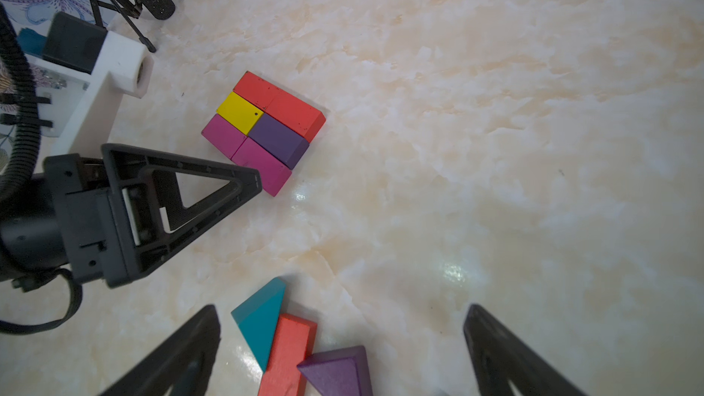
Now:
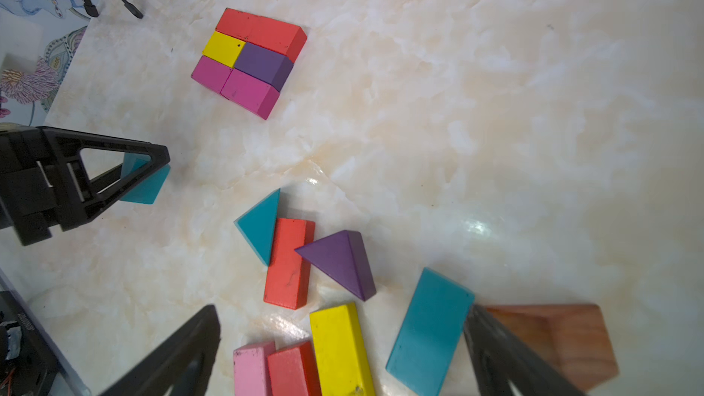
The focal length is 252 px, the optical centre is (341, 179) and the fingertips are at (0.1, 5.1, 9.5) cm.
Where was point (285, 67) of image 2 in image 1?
[301, 148]
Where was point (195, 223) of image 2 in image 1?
[184, 294]
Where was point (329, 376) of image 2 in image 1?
out of view
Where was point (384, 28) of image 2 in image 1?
[404, 131]
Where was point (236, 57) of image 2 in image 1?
[252, 126]
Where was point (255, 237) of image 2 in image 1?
[253, 334]
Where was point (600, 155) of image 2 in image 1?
[605, 318]
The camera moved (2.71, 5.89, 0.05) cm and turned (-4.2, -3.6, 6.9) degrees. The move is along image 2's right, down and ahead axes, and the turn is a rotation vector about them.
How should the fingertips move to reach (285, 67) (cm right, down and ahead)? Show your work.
Match in image 1: (301, 148)
Lens distortion: small, but non-square pixels can throw off triangulation
Depth by eye ≈ 24.5 cm
Right of the camera ≈ -5.4 cm
Down from the camera ≈ -10.2 cm
Offset = (right, down, depth) − fingertips = (-5.4, -10.2, 24.5) − (0.1, 5.1, 9.5) = (-5.5, -15.3, 15.0) cm
Would closing now pinch that exact spot? no
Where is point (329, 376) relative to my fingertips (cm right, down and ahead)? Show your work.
Match in image 1: out of view, so can't triangulate
Depth by eye ≈ 15.7 cm
Right of the camera ≈ -0.7 cm
Down from the camera ≈ 11.5 cm
Offset = (right, down, depth) − fingertips = (-0.7, 11.5, 15.7) − (0.1, 5.1, 9.5) = (-0.8, 6.4, 6.2) cm
Would closing now pinch that exact spot? no
